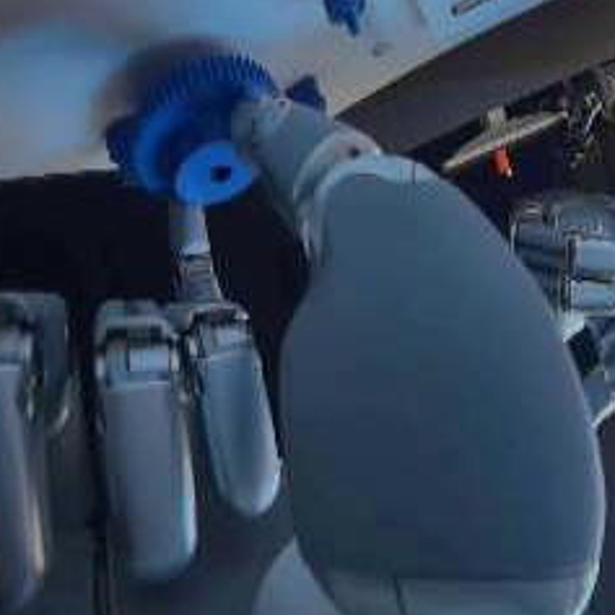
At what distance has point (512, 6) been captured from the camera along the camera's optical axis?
14.1 cm

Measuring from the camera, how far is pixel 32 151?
110 millimetres

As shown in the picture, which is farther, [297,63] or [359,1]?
[297,63]

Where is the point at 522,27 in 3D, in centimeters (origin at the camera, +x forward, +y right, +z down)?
(18.8, 15.6, -15.4)

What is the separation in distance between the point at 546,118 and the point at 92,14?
5.401ft

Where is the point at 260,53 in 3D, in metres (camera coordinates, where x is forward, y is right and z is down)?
(0.128, -0.019, -0.084)

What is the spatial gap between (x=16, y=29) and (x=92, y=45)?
2.5 cm

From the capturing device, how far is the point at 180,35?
96 mm

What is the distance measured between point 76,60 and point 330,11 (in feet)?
0.270

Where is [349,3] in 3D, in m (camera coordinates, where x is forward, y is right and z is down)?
(0.093, 0.014, -0.076)

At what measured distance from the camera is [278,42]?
126 mm

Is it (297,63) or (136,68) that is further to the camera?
(297,63)

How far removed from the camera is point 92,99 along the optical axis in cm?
10.3

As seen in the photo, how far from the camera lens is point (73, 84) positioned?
90 millimetres

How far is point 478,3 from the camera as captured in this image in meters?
0.128

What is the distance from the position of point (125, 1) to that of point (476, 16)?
0.528 feet

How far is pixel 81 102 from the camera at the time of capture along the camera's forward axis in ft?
0.331

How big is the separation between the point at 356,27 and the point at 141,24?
68mm

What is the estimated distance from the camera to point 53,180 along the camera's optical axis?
5.44 inches
